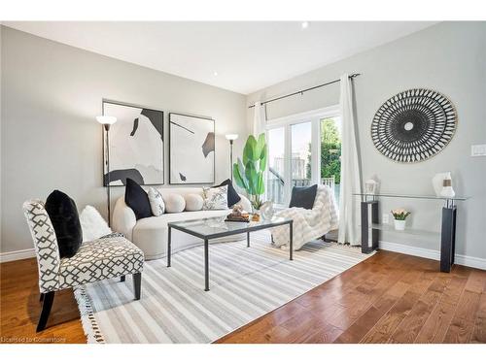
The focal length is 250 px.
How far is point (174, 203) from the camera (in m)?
3.584
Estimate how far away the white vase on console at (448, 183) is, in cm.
257.6
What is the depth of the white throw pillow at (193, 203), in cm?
379.3
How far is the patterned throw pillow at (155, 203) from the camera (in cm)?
338.6
